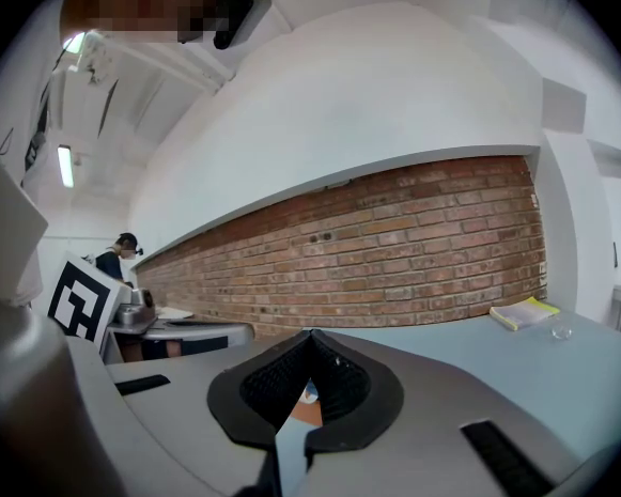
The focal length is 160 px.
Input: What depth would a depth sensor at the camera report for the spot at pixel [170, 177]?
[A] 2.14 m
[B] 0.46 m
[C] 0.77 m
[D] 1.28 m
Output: [D] 1.28 m
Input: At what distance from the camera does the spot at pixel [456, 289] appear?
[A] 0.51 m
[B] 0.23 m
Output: [A] 0.51 m
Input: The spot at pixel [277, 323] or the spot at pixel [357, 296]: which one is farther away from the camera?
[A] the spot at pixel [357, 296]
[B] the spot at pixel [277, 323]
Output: [B] the spot at pixel [277, 323]
